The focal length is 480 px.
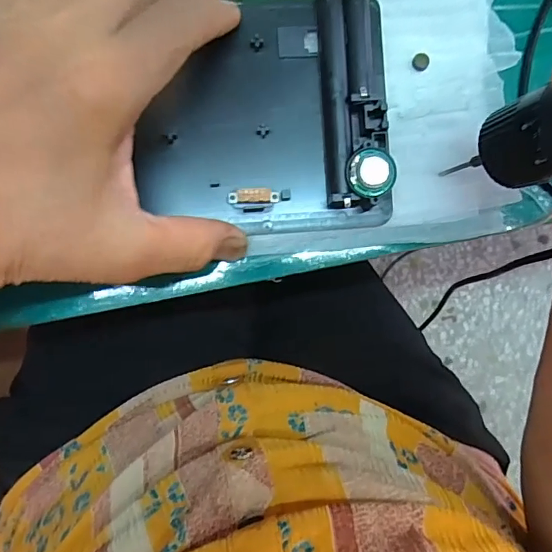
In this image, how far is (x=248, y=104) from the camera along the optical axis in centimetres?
23.4

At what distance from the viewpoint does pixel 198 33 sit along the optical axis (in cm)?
19.3

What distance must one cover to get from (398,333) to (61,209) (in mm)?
357

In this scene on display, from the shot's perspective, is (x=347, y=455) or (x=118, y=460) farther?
(x=118, y=460)

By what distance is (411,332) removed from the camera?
17.89 inches

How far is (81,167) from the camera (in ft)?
0.55

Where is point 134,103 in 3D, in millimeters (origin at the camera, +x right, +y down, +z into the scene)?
(-51, -62, 173)

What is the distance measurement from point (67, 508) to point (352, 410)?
0.19 metres

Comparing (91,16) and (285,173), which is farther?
(285,173)

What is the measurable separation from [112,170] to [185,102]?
0.228 feet

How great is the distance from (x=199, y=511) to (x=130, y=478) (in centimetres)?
6.5

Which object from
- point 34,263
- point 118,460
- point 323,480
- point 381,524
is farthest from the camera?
point 118,460

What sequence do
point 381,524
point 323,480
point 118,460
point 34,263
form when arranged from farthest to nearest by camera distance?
point 118,460 > point 323,480 > point 381,524 > point 34,263

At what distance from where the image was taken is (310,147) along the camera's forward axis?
9.19 inches

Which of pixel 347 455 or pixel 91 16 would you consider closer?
pixel 91 16

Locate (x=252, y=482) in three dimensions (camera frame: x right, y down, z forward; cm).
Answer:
(-1.2, 10.5, 24.1)

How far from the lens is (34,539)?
0.29m

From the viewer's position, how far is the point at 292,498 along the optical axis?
23.3 centimetres

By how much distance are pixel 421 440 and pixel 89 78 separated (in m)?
0.29

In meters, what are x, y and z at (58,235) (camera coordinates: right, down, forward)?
(-0.076, -0.014, 0.167)

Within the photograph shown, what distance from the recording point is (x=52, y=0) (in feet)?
0.57

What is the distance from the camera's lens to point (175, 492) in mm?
251

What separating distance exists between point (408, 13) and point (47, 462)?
0.36m
